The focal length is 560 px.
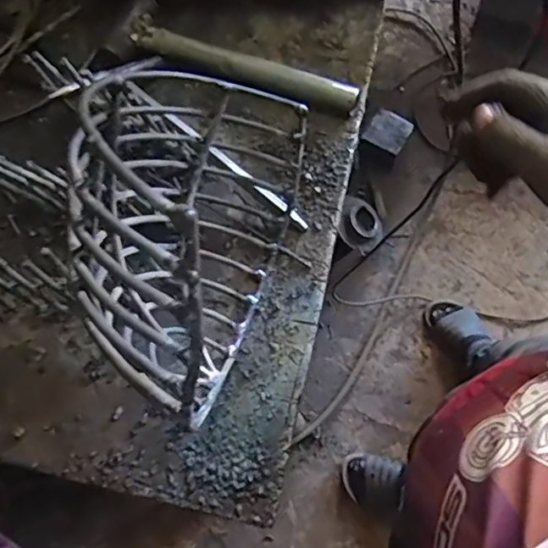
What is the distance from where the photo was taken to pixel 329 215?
1.501 ft

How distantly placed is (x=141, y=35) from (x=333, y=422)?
3.212ft

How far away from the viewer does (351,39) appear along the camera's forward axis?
0.504 meters

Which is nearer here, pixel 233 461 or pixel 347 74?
pixel 233 461

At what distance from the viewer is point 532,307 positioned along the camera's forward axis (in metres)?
1.277

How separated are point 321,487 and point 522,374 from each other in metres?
0.989

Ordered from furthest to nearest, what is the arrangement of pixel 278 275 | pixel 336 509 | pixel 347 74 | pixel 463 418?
pixel 336 509 → pixel 347 74 → pixel 278 275 → pixel 463 418

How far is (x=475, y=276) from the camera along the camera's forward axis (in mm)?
1336

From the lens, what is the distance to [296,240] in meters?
0.456

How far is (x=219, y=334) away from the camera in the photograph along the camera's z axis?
44.1 cm

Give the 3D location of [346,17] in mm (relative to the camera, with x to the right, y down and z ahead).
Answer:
(70, -245, 510)

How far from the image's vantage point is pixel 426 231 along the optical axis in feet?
4.472

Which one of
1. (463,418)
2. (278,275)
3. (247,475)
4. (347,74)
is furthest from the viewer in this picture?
(347,74)

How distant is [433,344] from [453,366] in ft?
0.225

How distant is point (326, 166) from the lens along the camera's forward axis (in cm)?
47.1

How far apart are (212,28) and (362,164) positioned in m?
0.874

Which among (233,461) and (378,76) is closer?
(233,461)

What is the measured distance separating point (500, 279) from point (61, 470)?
1148mm

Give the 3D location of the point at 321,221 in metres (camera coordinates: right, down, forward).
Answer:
(0.040, -0.044, 0.458)

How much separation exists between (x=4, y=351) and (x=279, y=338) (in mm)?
218

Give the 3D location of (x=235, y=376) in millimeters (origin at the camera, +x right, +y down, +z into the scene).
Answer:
(-28, 76, 431)

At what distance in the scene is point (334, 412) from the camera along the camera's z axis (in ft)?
4.201

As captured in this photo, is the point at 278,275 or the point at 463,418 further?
the point at 278,275
